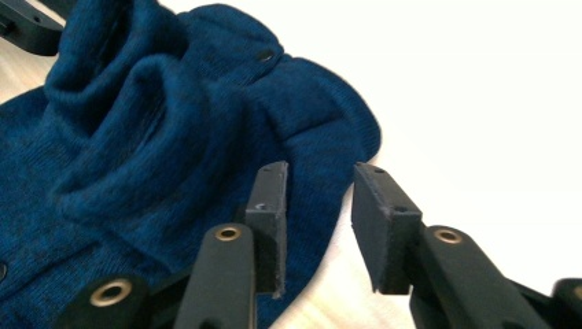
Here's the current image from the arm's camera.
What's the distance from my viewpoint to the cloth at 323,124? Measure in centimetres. 17.8
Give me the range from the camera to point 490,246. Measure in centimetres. 14.7
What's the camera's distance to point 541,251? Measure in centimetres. 14.5
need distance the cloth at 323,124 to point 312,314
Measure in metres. 0.102
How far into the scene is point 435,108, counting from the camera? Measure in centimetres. 19.0
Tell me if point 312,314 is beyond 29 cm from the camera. No.
